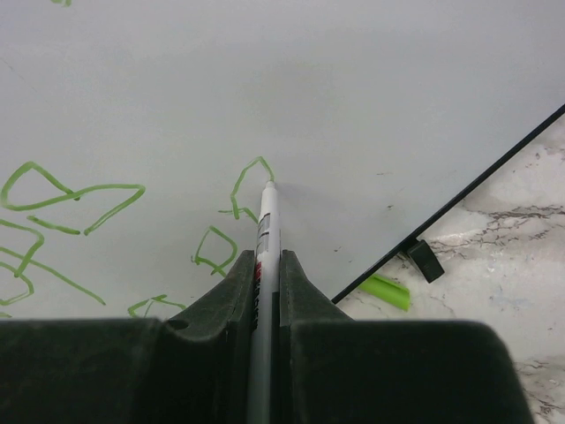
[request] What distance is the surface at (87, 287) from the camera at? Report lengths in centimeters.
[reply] The depth is 18.0 cm.
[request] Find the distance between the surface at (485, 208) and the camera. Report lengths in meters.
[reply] Its depth is about 0.239 m.
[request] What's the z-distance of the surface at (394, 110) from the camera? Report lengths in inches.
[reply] Estimated at 7.2 in.
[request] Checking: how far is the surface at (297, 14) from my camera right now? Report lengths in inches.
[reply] 5.9 in or so.
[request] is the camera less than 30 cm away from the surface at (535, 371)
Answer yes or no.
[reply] Yes
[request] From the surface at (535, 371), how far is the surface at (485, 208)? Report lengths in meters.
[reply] It comes to 0.108 m.
